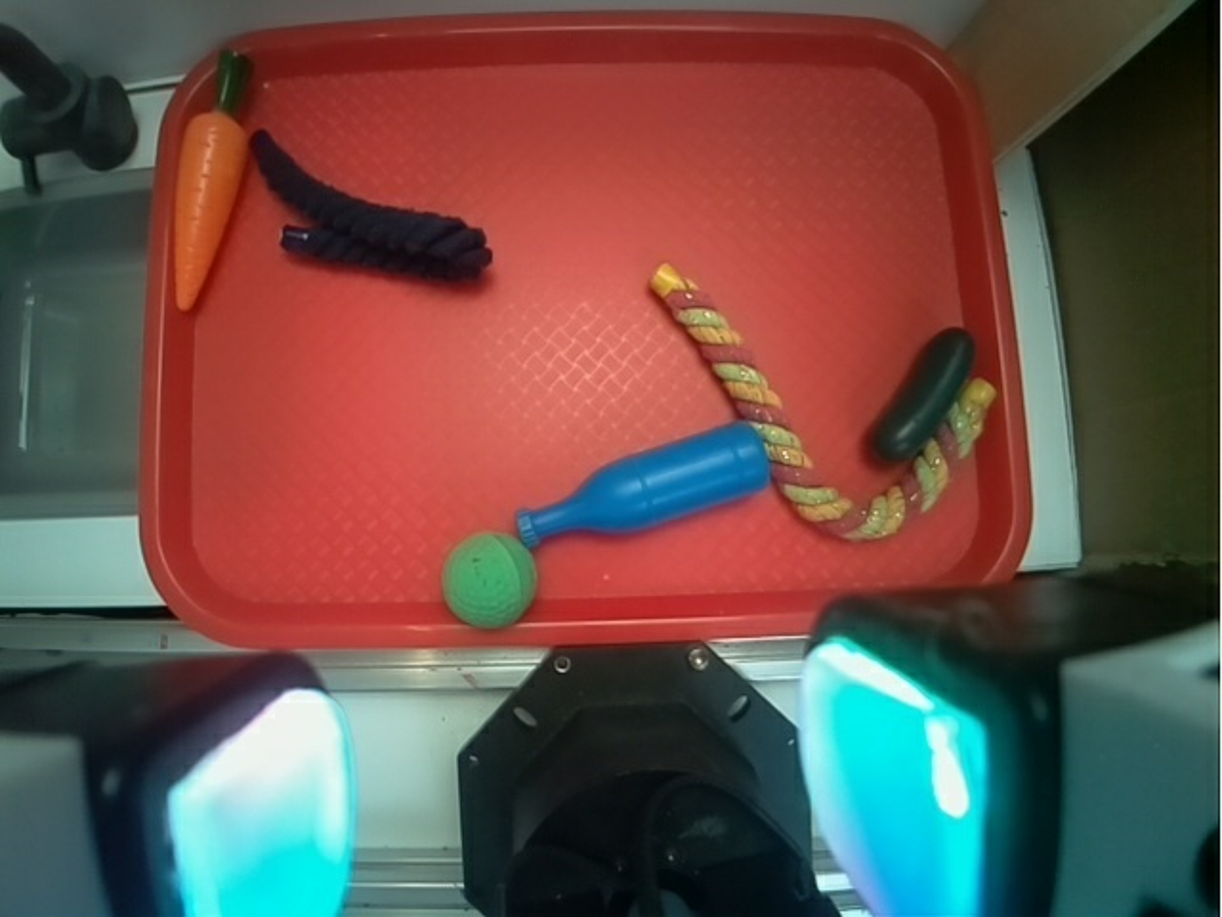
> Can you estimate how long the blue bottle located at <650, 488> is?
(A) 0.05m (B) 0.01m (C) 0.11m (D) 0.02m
C
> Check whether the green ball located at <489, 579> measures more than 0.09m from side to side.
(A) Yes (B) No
B
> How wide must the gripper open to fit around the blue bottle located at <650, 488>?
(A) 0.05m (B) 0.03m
B
